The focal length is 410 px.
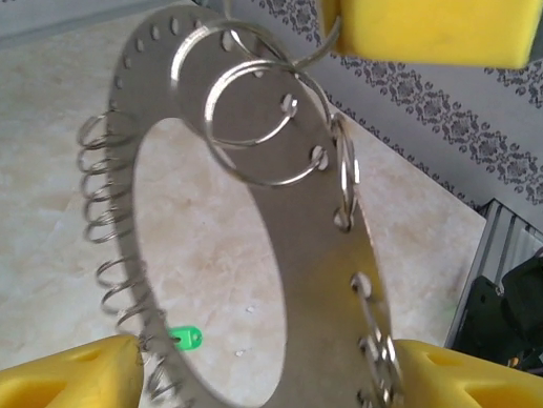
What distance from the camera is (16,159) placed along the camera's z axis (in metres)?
0.463

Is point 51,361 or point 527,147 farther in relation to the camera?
point 527,147

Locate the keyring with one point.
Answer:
[327, 267]

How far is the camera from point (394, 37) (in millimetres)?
75

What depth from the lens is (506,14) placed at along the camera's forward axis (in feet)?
0.240

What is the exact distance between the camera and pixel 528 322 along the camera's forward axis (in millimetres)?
452

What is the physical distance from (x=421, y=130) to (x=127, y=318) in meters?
0.625

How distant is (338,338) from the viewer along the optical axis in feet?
0.317

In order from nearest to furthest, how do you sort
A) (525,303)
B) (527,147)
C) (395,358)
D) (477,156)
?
(395,358) < (525,303) < (527,147) < (477,156)

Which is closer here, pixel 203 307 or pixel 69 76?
pixel 203 307

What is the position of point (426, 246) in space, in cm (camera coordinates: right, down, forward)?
(23.4, 6.4, 62.7)

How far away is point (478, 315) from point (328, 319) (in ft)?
1.735

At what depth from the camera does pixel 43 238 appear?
16.50 inches

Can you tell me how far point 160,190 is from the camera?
51.0cm

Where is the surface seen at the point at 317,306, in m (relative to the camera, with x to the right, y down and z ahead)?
(0.011, 0.025, 0.100)

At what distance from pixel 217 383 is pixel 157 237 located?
173 millimetres

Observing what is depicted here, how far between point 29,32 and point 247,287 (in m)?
0.505

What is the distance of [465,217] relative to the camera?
71.0 centimetres
